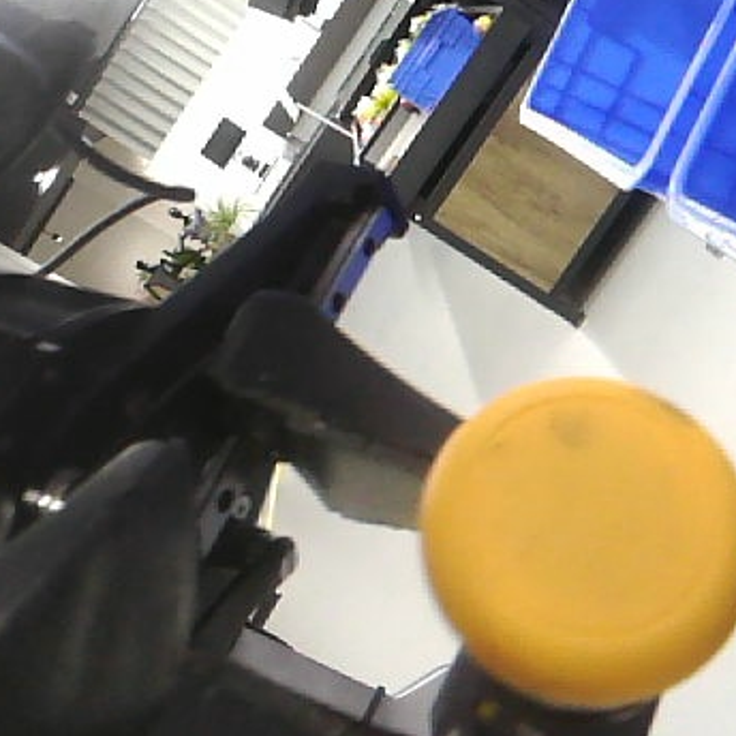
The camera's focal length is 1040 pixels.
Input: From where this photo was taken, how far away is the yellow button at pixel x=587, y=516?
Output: Estimated at 11.1 cm.
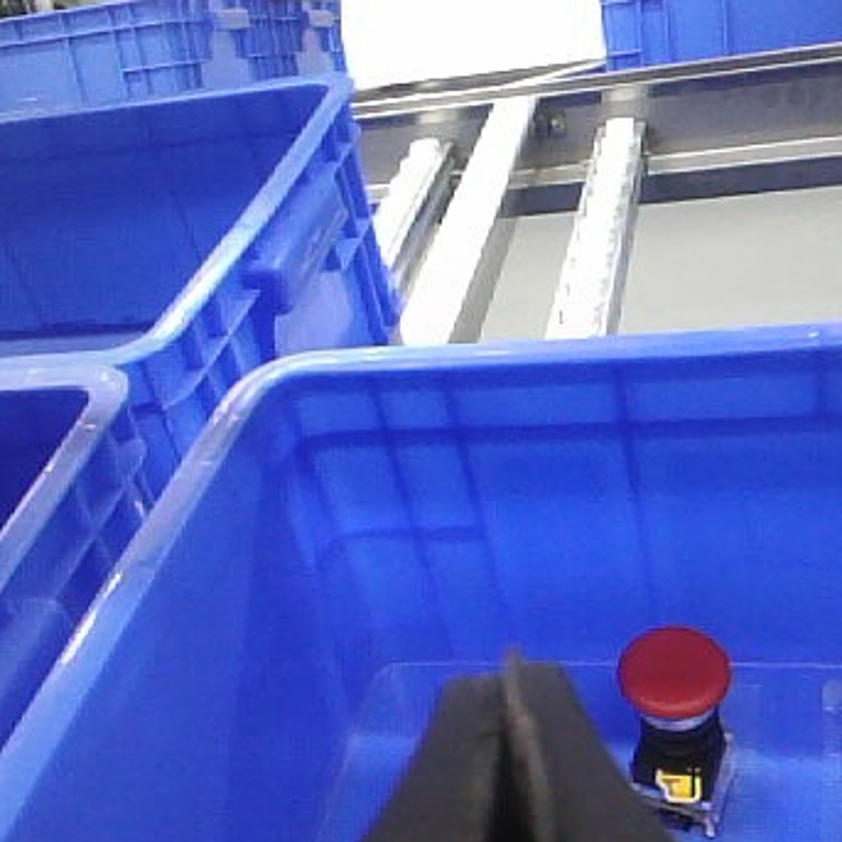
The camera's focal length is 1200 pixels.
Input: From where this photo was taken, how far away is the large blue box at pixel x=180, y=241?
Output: Estimated at 77.7 cm.
